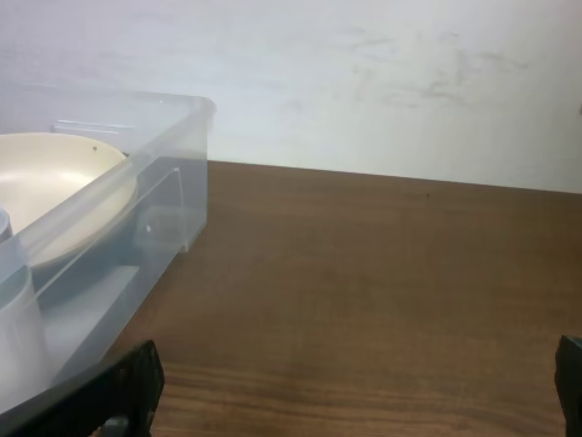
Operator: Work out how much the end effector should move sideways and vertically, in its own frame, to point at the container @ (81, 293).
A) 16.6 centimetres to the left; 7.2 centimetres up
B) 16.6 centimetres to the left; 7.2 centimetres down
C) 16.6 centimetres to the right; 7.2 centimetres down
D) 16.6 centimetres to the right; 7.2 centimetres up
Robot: B)
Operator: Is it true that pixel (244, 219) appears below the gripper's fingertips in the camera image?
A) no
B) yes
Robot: A)
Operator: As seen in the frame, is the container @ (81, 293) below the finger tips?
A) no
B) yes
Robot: A)
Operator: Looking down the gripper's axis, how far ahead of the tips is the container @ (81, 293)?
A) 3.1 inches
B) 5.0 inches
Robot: B)
